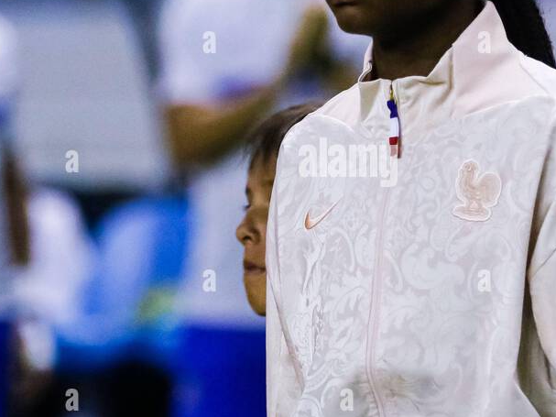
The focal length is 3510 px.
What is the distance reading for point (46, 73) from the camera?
9.21 meters

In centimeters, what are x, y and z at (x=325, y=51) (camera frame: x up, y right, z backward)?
(31, 9, -685)

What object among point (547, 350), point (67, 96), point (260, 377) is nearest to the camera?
point (547, 350)

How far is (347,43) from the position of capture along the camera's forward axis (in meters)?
6.83

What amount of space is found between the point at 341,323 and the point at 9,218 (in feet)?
11.5

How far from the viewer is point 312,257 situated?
4.13 m

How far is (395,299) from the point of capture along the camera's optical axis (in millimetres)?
3936

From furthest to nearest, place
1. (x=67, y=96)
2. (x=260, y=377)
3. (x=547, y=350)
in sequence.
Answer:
(x=67, y=96) → (x=260, y=377) → (x=547, y=350)

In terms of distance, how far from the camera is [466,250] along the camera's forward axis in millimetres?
3883

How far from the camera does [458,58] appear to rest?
4024 mm

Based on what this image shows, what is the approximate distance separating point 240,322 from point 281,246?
2.55 metres

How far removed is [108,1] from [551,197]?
17.0 ft

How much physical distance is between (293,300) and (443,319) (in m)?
0.35

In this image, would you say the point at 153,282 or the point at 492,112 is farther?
the point at 153,282

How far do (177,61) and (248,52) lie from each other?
172 millimetres

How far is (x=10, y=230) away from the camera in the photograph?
24.4 ft

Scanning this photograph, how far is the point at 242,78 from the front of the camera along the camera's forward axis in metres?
6.96

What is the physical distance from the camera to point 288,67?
6891 millimetres

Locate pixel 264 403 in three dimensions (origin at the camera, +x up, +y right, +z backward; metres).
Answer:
(-0.38, -0.03, -6.80)

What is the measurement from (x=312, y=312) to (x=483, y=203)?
30cm

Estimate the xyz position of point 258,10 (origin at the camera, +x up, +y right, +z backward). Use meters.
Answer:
(0.40, -0.04, -7.05)

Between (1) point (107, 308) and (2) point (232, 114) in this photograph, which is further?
(1) point (107, 308)

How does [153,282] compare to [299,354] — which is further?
[153,282]
